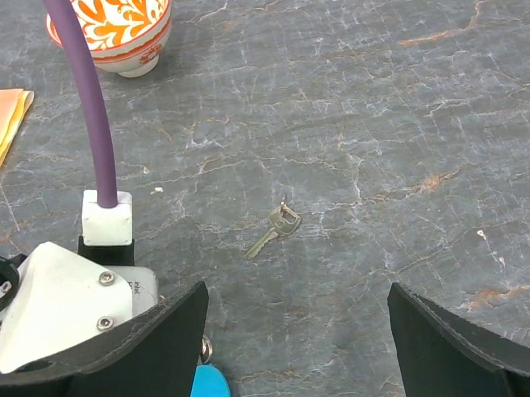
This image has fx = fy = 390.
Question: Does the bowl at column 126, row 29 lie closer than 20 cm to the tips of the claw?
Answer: No

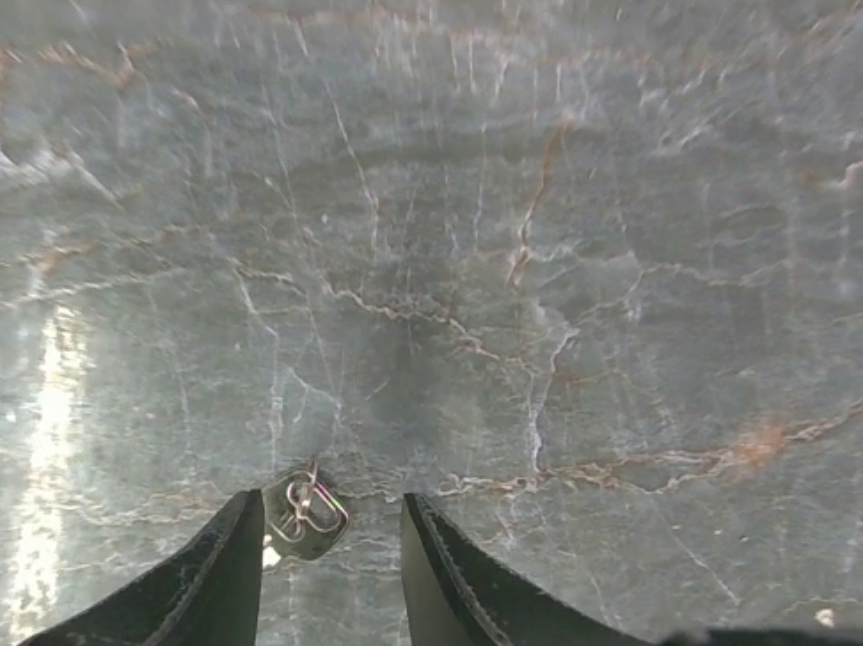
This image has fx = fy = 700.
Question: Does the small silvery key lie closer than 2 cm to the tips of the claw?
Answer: No

